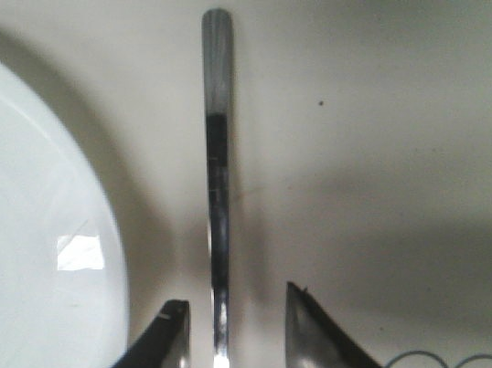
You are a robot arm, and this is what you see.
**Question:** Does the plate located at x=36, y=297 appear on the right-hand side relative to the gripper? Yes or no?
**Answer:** no

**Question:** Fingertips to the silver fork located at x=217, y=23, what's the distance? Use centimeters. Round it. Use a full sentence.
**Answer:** Measured at the fingertips, my distance to the silver fork located at x=217, y=23 is 10 cm.

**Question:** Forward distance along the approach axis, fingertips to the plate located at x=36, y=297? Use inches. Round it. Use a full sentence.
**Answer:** In the pointing direction, the distance still to close between the jaws and the plate located at x=36, y=297 is 2 in.

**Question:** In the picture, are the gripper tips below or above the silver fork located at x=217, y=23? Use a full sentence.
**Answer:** The gripper tips appear below the silver fork located at x=217, y=23 in the picture.

